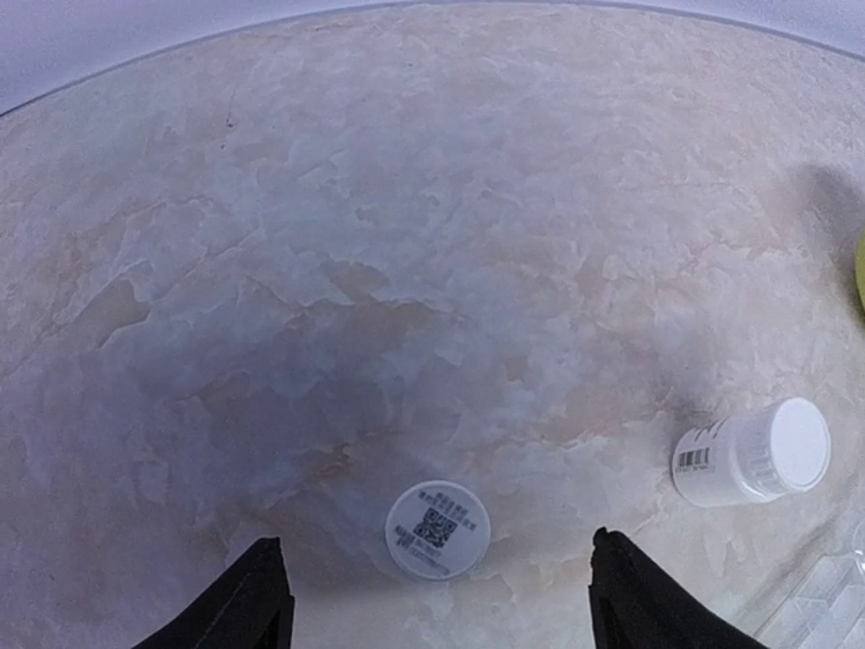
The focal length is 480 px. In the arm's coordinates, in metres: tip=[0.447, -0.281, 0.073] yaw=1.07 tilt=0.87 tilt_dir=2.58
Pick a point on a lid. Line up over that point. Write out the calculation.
Lid: pixel (437, 527)
Spot straight below the gripper: (436, 557)
Gap right in the image ≈ 0.001 m
Gap up in the image ≈ 0.007 m
Image right, in the arm's axes = (cos(yaw), sin(yaw)) = (cos(1.07), sin(1.07)) = (0.480, 0.877)
Image up, in the arm's axes = (-sin(yaw), cos(yaw)) = (-0.877, 0.480)
Move = gap right × image right + gap up × image up = 0.001 × (0.480, 0.877) + 0.007 × (-0.877, 0.480) = (-0.006, 0.004) m
New position = tip + move = (0.447, -0.281) + (-0.006, 0.004) = (0.441, -0.277) m
Distance to move = √((-0.006)² + 0.004²) = 0.007 m
Lined up before the move (within 0.02 m)? 0.007 < 0.02, so yes
